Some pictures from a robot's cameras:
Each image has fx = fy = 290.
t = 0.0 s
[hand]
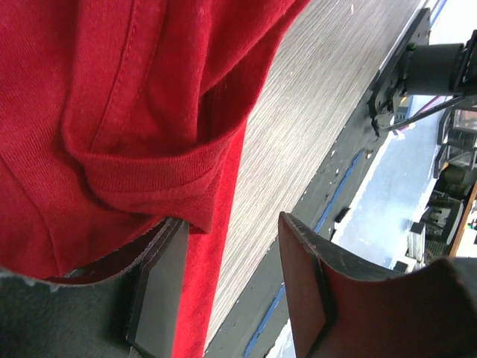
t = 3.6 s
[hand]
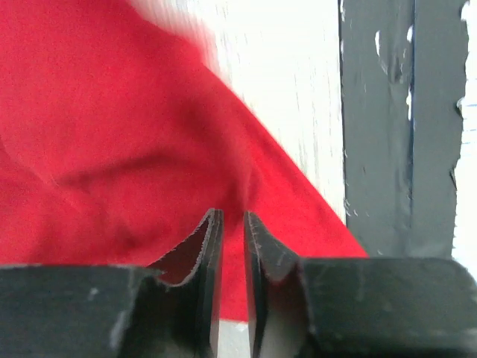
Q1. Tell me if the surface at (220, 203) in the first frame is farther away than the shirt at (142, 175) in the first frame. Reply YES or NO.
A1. YES

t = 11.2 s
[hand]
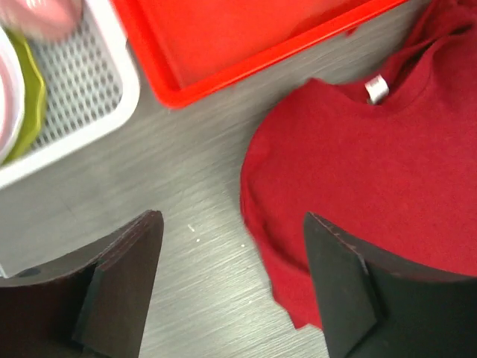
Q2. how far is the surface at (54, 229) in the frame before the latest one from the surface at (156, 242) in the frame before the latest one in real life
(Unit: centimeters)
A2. About 9.4 cm

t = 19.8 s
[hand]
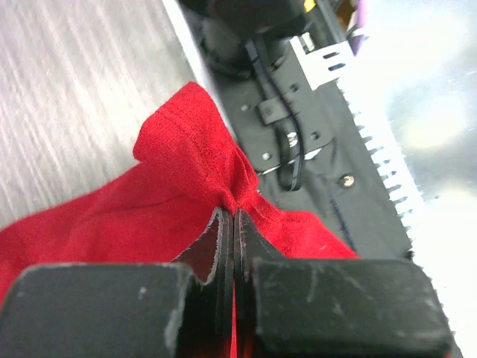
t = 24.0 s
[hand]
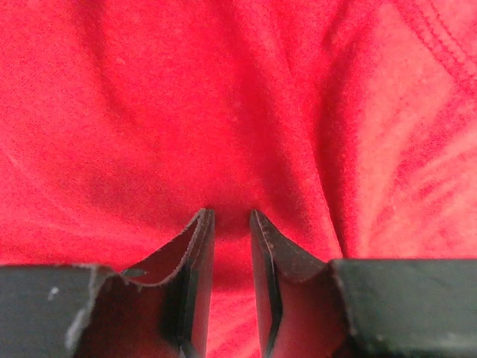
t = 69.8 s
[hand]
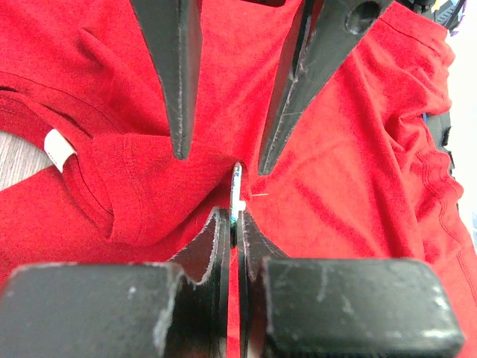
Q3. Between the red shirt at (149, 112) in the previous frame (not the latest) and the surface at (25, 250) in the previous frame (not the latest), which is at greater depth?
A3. The surface at (25, 250) in the previous frame (not the latest)

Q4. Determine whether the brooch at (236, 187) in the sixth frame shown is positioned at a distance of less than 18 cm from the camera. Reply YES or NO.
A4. YES

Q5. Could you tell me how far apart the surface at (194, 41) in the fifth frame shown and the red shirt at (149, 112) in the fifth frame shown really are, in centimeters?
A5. About 3.4 cm

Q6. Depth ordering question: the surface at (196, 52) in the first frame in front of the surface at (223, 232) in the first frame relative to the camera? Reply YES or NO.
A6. YES

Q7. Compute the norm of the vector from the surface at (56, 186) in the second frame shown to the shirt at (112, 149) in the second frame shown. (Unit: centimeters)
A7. About 6.3 cm

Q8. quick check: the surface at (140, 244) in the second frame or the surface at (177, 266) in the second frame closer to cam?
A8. The surface at (177, 266) in the second frame

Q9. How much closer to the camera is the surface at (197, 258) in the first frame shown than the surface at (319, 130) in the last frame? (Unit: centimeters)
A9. 13.6 cm

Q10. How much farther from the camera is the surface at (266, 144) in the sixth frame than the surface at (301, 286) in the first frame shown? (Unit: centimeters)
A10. 3.2 cm

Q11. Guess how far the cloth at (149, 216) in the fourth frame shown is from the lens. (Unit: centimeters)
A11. About 18.7 cm

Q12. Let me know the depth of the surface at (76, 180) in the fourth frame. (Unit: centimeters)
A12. About 20.5 cm

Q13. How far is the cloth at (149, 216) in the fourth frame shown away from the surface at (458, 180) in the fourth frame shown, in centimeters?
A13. About 24.3 cm

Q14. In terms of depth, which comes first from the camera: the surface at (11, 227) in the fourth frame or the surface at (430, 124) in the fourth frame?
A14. The surface at (11, 227) in the fourth frame

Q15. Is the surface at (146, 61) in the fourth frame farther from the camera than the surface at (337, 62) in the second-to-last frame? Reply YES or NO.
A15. YES

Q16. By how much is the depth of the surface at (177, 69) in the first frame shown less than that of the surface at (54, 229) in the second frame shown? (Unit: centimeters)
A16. 16.0 cm

